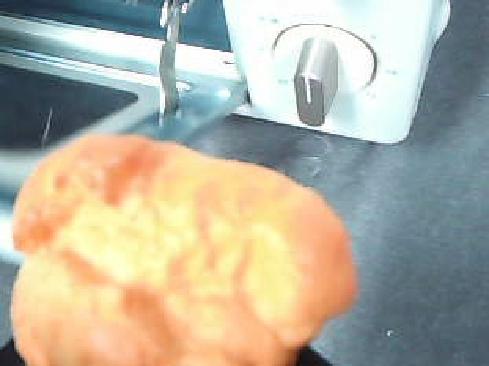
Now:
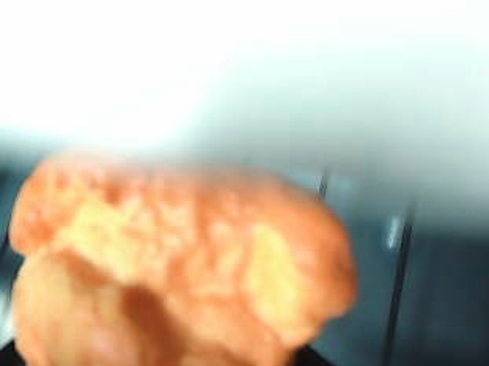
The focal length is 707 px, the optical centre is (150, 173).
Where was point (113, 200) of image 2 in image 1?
moved
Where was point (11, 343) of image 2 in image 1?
on the gripper
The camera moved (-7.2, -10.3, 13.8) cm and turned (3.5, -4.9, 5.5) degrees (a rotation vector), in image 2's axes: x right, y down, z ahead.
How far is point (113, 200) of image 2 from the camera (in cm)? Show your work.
Same point in image 1: it moved, so can't triangulate
Depth ≈ 9.4 cm
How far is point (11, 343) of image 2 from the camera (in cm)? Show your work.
Same point in image 1: it moves with the camera, so can't triangulate
Depth ≈ 11.2 cm
